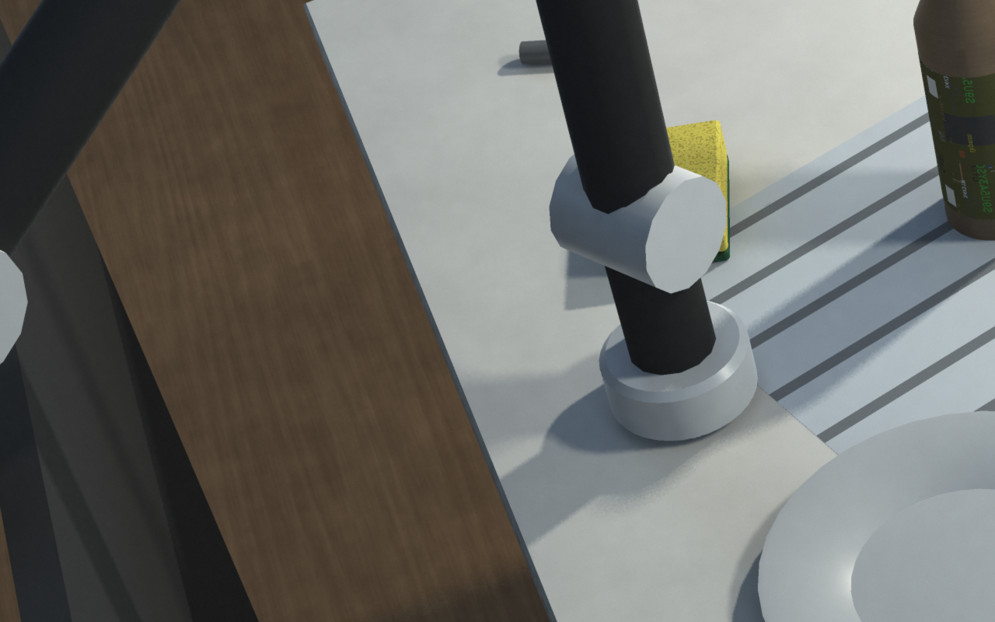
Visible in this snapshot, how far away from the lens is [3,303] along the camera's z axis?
1.112 meters

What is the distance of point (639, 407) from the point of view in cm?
141.6

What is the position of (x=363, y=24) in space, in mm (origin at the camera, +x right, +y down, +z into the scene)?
(-86, -185, 1791)

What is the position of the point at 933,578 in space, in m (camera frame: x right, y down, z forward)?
(0.206, 0.126, 1.312)

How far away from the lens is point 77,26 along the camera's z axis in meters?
1.103

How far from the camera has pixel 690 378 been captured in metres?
1.411

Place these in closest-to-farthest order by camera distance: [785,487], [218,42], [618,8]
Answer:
[618,8] < [785,487] < [218,42]

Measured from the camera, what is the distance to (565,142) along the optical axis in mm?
1645

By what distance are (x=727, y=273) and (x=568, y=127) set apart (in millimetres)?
215

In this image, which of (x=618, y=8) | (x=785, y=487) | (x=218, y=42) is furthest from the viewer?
(x=218, y=42)

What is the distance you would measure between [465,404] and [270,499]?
1058 millimetres

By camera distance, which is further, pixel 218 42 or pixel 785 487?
pixel 218 42

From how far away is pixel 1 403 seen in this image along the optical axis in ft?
3.983

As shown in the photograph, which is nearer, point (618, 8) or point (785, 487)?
point (618, 8)

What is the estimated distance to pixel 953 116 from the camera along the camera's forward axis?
144.1cm

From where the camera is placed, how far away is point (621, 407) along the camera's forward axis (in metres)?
1.428

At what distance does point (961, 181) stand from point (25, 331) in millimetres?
503

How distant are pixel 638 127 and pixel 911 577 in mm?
249

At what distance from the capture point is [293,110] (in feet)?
9.797

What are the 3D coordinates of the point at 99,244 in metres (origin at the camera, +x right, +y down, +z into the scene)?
(-0.413, -0.069, 2.885)

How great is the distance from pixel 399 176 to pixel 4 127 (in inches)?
22.58

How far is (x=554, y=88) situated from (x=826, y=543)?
0.447 metres
